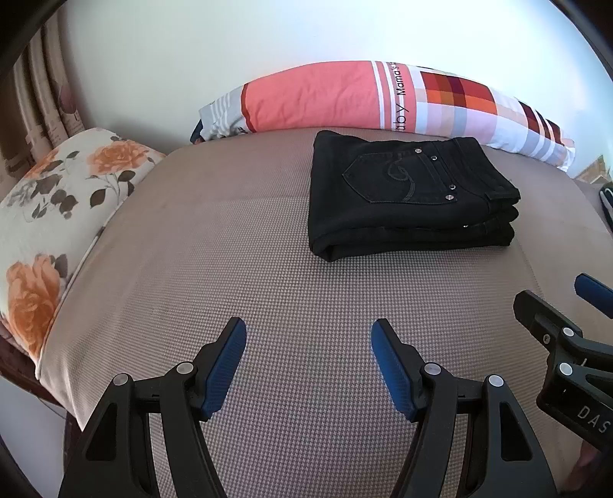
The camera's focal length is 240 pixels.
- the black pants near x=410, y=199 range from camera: 24cm
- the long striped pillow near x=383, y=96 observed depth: 36cm
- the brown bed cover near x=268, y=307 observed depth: 21cm
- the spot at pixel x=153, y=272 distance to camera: 26cm
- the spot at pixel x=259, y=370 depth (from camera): 17cm
